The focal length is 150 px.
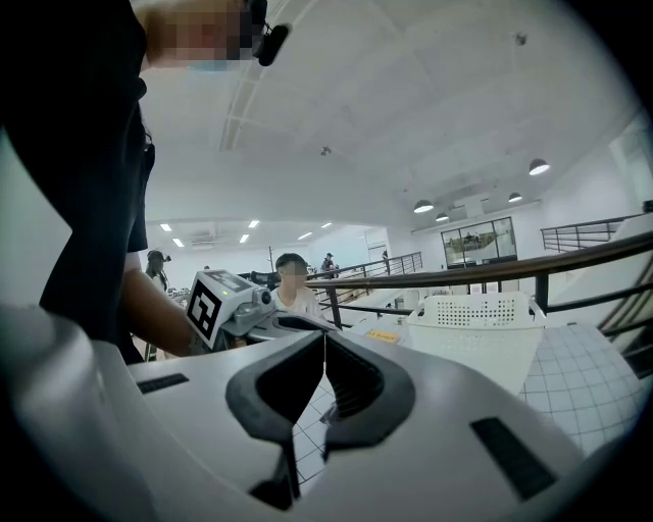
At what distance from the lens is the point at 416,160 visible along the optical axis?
11.113 feet

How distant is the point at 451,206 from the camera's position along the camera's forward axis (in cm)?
506.5

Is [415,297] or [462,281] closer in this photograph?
[462,281]

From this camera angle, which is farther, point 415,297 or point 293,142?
point 415,297

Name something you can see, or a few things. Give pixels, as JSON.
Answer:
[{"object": "basket", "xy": [475, 316]}]

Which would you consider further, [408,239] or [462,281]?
[408,239]

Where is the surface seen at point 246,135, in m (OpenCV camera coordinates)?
(-1.378, -2.140, 2.055)

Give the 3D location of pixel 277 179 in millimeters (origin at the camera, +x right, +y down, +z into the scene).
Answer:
(-1038, -1666, 2959)

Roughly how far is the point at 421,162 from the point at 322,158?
9.083 feet

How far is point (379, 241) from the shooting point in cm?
569.6

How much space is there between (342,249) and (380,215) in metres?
1.971

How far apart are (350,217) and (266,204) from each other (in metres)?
2.361

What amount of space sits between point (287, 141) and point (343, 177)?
1844mm

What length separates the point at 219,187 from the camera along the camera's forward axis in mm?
2352

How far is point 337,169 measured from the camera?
12.106 feet

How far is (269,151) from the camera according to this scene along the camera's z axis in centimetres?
264.4

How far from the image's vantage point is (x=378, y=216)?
5.005m

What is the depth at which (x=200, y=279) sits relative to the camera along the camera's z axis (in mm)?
152
